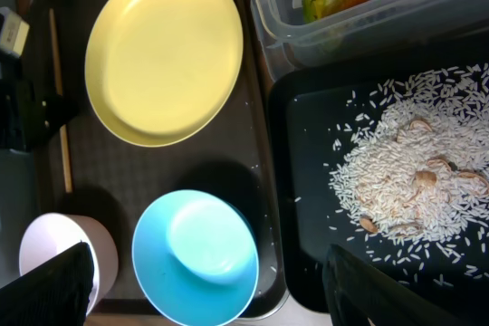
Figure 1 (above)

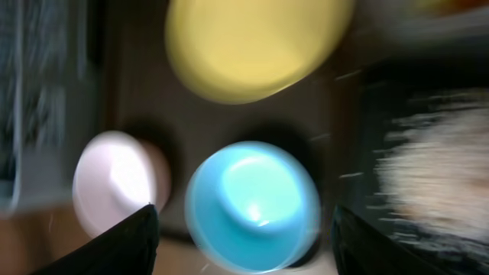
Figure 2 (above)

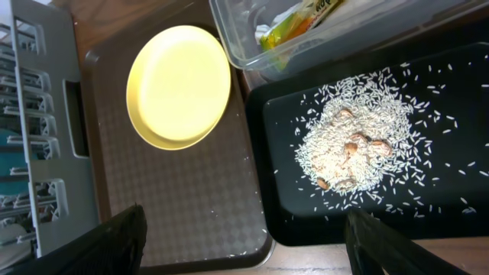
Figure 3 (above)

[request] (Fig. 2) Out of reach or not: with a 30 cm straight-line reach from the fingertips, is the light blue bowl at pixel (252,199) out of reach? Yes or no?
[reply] No.
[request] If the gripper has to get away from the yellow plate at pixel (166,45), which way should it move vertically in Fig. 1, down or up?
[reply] down
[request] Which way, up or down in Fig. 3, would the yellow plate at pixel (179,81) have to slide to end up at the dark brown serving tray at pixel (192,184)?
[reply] down
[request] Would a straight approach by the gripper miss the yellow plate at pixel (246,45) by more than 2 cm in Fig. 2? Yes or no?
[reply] Yes.
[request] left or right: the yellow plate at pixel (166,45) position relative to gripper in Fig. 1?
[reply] left
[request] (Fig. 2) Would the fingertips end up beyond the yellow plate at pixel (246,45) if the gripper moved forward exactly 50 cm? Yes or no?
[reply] Yes.
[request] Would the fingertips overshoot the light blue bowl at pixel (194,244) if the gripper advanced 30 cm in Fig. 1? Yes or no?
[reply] Yes.
